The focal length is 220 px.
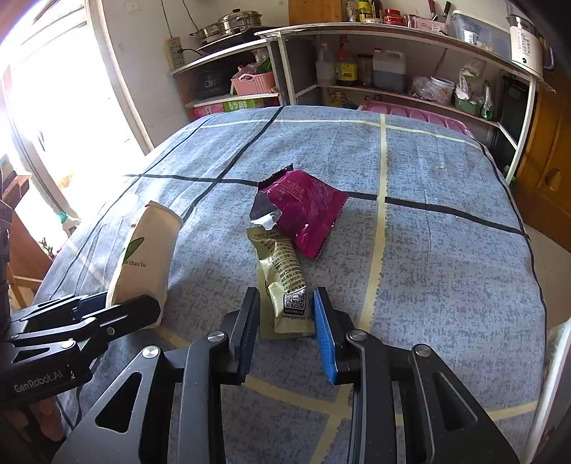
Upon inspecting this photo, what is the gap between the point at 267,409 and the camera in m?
0.087

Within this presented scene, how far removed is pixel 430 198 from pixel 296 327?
0.147 meters

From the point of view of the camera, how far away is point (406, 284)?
0.375 ft

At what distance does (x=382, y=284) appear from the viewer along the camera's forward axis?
11.8 centimetres

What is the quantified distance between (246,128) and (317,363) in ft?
1.045

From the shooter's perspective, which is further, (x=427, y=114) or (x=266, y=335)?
(x=427, y=114)

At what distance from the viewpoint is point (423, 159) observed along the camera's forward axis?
19.0cm

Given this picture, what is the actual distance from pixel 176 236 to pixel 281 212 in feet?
0.250

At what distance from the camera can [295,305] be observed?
11.0cm

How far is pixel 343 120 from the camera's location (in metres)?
0.265

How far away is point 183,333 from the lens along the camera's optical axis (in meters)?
0.121

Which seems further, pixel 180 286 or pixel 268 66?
pixel 268 66

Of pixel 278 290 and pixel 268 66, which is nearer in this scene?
pixel 278 290

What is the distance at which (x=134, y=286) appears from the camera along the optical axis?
0.352 ft

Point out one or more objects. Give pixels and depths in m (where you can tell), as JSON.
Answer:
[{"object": "green snack wrapper", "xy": [281, 275], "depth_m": 0.121}, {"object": "bright window", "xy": [53, 107]}, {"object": "torn purple foil wrapper", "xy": [307, 210], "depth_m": 0.132}]

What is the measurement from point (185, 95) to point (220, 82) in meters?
0.257

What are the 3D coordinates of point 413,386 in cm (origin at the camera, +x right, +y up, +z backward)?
(4.4, -5.0, -5.3)

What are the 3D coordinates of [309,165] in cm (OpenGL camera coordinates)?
(2.6, 7.4, -20.8)
